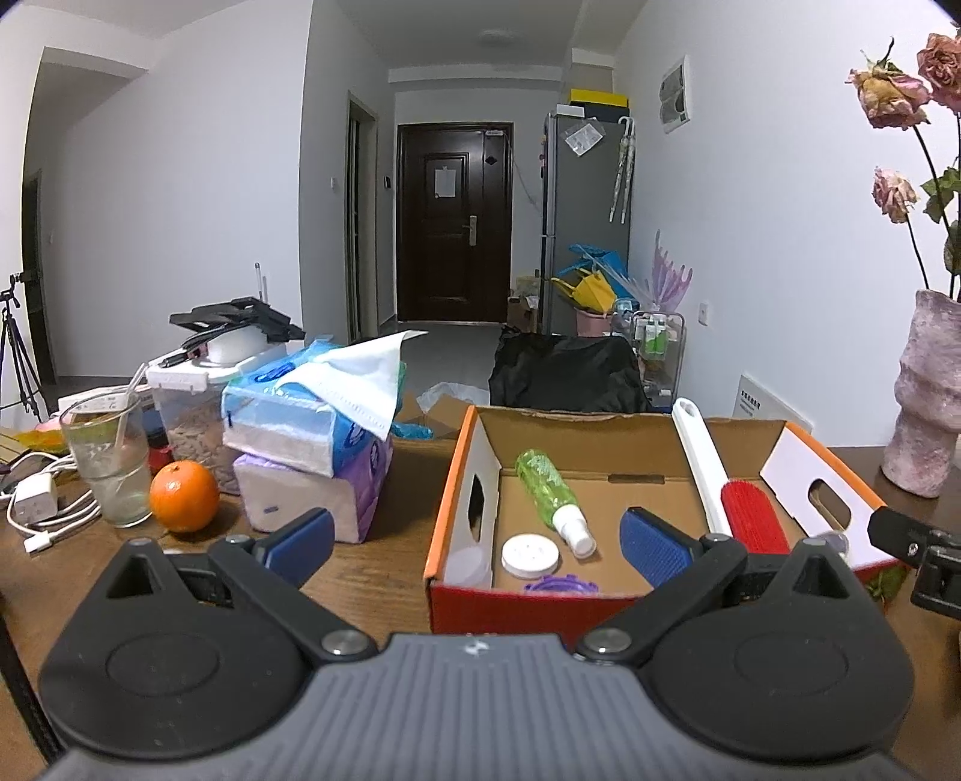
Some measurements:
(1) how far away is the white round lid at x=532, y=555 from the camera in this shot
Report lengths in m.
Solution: 0.301m
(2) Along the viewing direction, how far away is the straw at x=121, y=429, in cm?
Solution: 28.6cm
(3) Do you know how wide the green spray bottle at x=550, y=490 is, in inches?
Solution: 1.3in
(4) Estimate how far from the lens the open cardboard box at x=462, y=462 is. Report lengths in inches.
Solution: 12.0in
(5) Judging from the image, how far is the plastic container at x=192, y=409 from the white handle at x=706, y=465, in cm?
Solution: 43.1cm
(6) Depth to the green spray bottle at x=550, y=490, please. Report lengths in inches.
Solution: 13.7in
